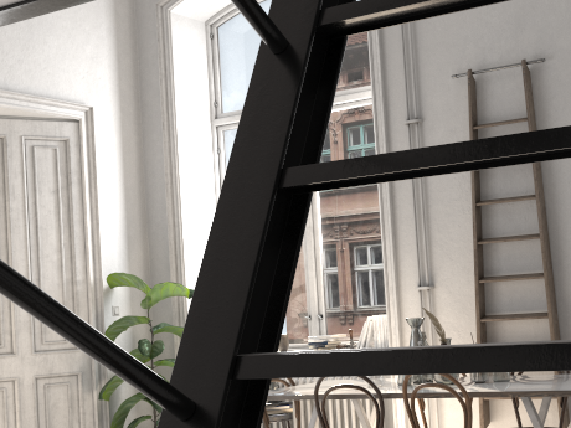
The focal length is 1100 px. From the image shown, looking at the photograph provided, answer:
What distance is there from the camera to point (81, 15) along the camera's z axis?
8.60 meters

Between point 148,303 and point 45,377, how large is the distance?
0.93 meters

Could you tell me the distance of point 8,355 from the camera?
795 cm

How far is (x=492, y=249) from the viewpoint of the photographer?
24.0ft

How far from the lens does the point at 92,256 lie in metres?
8.40

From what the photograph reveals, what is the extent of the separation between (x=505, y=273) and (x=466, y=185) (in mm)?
660

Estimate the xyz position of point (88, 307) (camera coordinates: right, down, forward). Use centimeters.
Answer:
(-149, 71, 832)

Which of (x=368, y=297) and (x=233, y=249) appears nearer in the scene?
(x=233, y=249)

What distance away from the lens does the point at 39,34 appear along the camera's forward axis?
26.9 ft

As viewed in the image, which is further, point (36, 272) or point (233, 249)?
point (36, 272)

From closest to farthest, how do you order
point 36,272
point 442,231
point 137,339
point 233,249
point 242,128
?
1. point 233,249
2. point 242,128
3. point 442,231
4. point 36,272
5. point 137,339

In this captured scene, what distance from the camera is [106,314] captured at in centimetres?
847

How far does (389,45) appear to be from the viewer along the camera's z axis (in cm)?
782

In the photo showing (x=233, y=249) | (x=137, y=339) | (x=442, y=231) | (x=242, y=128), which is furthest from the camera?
(x=137, y=339)

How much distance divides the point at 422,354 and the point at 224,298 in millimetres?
267

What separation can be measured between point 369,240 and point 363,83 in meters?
1.21

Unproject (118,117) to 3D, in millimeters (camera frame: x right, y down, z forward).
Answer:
(-1334, -772, 8836)

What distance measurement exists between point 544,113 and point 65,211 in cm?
360

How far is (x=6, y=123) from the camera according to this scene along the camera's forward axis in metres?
8.14

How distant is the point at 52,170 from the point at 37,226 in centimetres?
45

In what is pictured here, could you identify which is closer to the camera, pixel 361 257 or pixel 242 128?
pixel 242 128

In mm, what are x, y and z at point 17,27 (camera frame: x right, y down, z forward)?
(-1934, -1344, 8020)

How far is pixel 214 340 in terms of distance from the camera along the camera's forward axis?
121 centimetres
